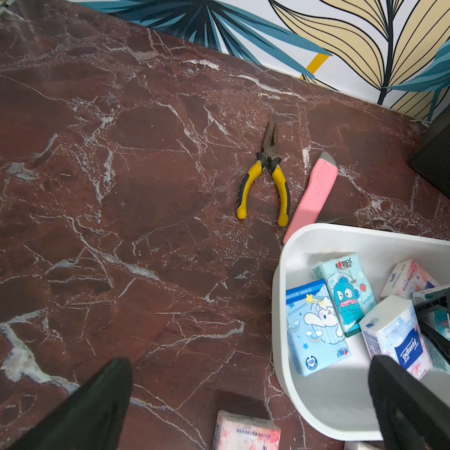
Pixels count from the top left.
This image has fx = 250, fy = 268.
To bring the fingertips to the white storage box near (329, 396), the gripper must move 3.0 in to the right, 6.4 in down and 3.3 in forward.
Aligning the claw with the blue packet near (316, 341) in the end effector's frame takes 2.5 in to the right and 4.4 in down.
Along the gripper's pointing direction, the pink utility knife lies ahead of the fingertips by 10.9 in.
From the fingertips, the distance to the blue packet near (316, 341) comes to 6.5 in.
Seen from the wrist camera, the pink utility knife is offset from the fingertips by 4.0 in to the right.
